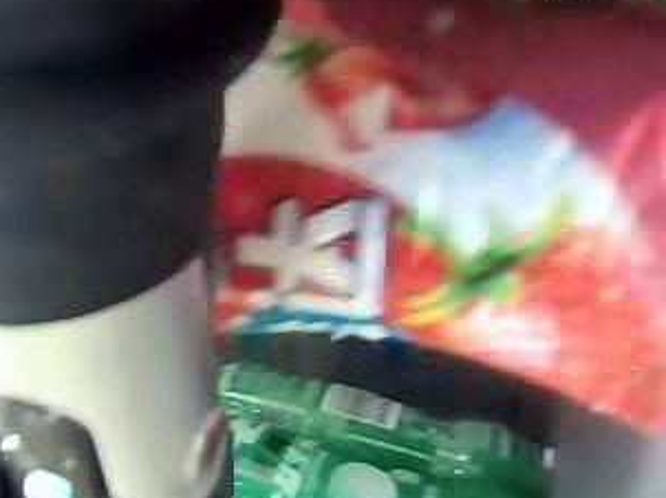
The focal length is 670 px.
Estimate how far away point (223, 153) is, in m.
0.080
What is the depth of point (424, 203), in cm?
8.2
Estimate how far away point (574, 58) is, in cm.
8.1
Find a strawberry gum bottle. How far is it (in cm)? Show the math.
Position in the image: (565, 192)
Opposite edges: (499, 366), (542, 0)
Span in the image = sqrt((542 - 499)^2 + (366 - 0)^2) = 369 px
Real span ≈ 4.8 cm
Distance = focal length * real span / span in the image = 670 * 4.8 / 369 = 8.7 cm
